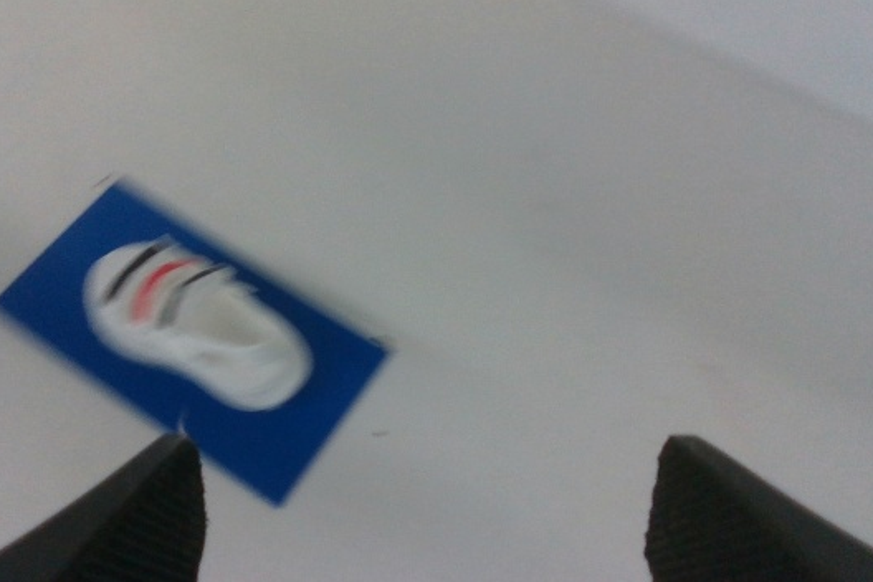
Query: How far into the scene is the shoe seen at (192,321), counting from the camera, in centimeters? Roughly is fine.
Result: 36 cm
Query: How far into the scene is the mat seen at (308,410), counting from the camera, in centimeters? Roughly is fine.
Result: 38 cm
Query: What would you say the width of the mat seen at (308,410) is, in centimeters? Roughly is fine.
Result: 10 cm
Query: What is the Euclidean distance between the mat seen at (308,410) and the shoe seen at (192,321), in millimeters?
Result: 75 mm
